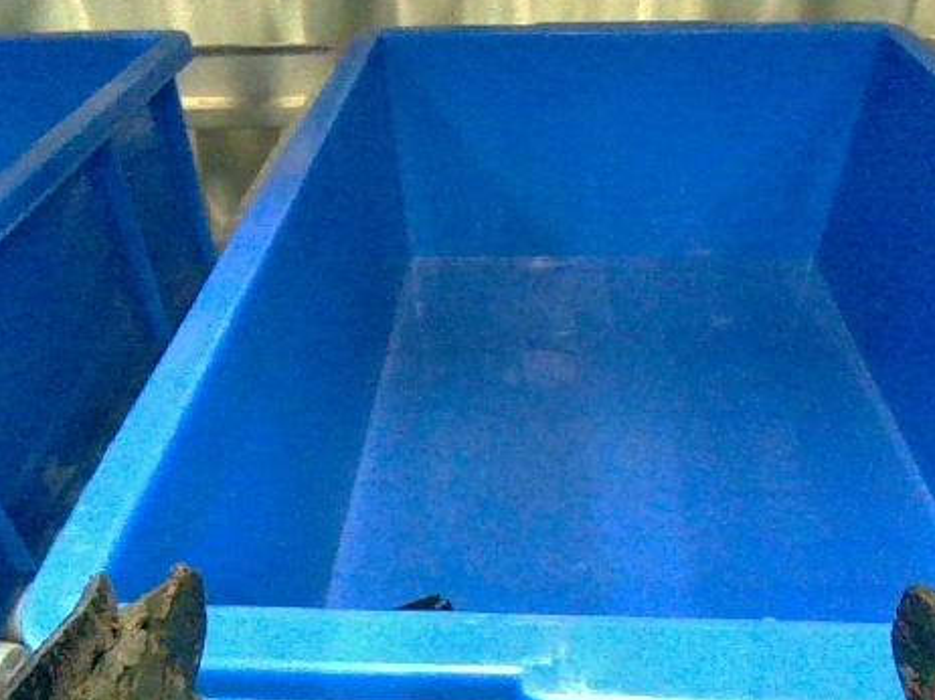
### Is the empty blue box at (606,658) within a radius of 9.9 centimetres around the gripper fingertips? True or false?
true

